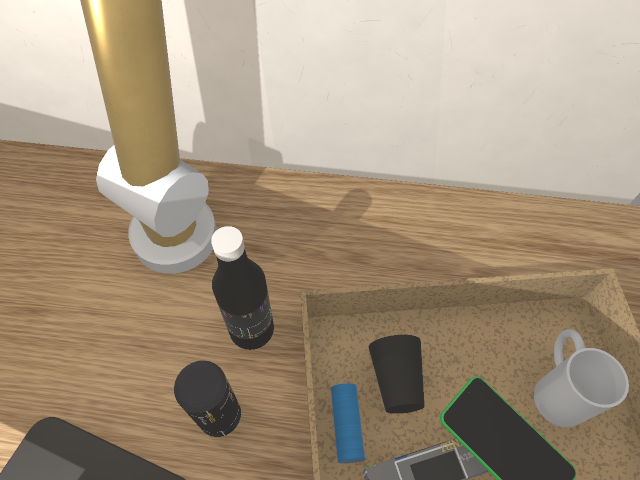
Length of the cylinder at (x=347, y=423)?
0.087 metres
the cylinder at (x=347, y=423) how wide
0.030 metres
